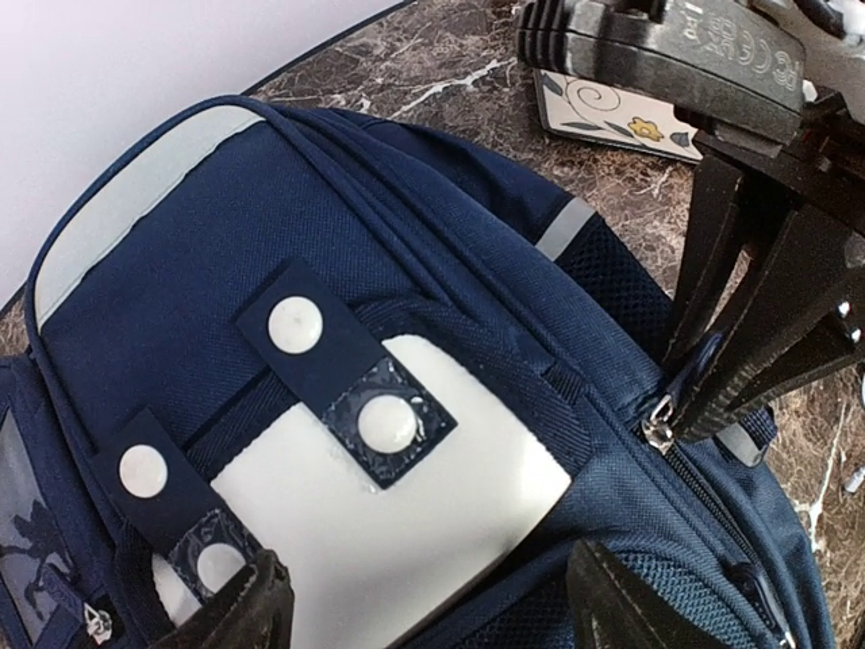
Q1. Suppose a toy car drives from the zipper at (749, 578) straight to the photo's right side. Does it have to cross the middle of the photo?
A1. No

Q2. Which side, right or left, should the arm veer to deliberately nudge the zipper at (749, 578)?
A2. Right

